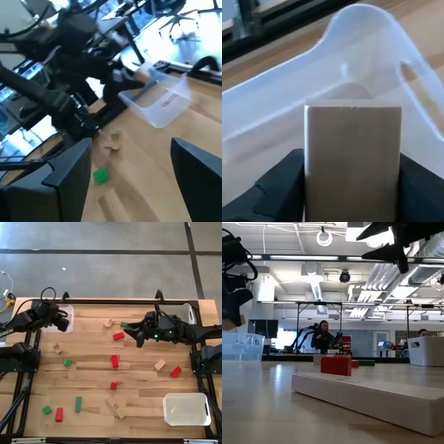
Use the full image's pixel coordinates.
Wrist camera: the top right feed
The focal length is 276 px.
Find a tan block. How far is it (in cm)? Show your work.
Pixel: (353, 176)
Endpoints: (305, 182), (397, 182)
Apparent span = 397 - 305 = 92 px
Physical span: about 2.8 cm
Distance from the camera = focal length * physical span / apparent span = 276 * 2.8 / 92 = 8.4 cm
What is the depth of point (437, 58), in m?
0.238
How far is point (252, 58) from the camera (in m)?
0.257
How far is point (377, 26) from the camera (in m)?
0.254
